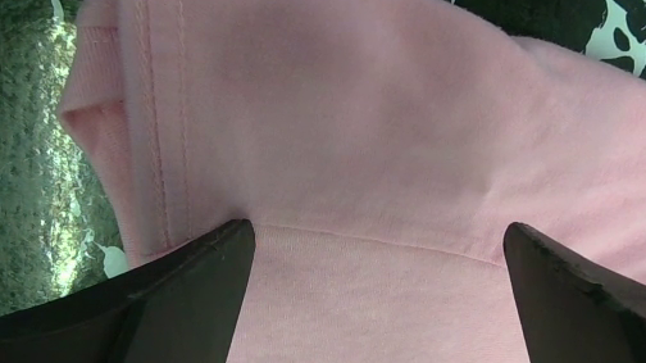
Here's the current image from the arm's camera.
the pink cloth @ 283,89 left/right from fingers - 0.024 m left
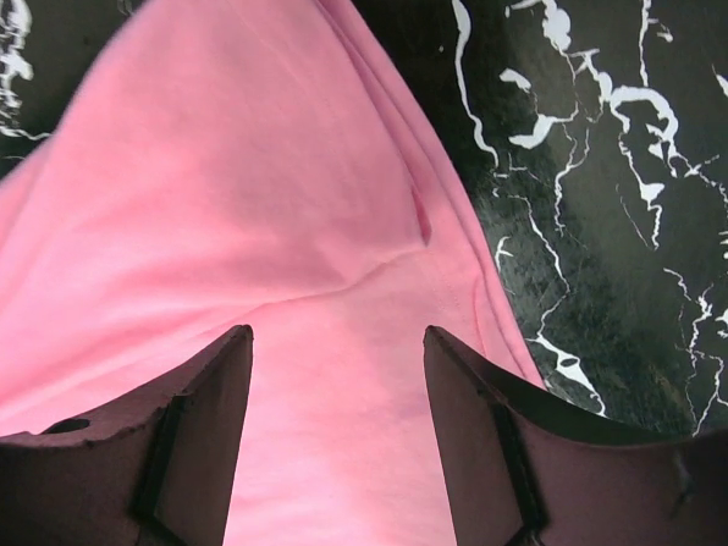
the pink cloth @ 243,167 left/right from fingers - 0.037 m left
